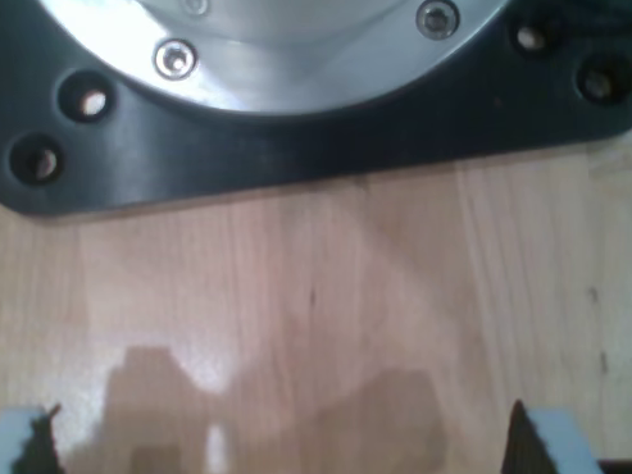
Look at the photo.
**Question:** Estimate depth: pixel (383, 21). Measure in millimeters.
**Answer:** I'd estimate 157 mm.

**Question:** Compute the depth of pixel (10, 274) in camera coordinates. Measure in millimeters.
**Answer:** 174 mm or so.

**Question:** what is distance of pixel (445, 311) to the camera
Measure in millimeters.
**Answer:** The camera is 170 mm from pixel (445, 311).

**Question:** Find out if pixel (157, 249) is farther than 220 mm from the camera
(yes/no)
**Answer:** no

